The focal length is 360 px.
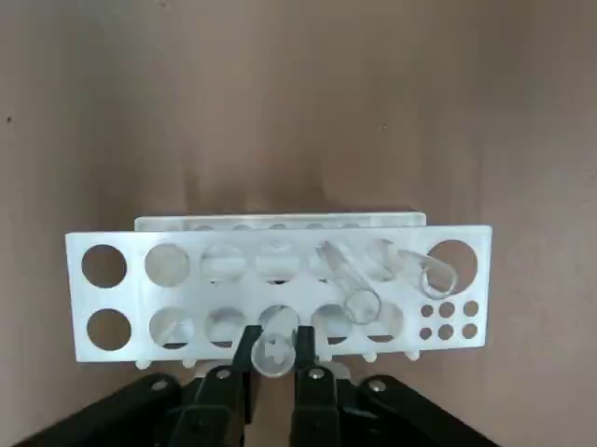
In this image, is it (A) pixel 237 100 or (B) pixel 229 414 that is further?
(A) pixel 237 100

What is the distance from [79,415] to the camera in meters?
0.090

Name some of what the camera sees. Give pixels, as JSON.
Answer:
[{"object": "clear test tube", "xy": [273, 352]}]

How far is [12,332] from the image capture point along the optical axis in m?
0.279

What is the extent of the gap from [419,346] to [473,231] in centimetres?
6.9

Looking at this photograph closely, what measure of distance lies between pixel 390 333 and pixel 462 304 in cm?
4.2

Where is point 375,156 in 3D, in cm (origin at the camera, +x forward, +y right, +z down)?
(27.5, 5.7, -5.5)

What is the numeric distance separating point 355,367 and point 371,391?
209mm

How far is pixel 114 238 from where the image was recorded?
18.0 centimetres

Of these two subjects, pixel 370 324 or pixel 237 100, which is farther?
pixel 237 100

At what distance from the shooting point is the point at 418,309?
0.194 metres

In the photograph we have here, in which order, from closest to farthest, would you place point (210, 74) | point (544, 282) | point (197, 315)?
point (197, 315), point (210, 74), point (544, 282)

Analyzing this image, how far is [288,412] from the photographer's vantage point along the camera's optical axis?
0.299 metres

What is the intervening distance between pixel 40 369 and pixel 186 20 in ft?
0.952

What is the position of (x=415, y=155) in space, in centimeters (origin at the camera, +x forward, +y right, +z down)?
(27.7, 8.8, -5.6)

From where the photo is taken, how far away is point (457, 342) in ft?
0.650

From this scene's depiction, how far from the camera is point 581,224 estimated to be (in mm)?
290

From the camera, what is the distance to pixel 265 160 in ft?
0.891
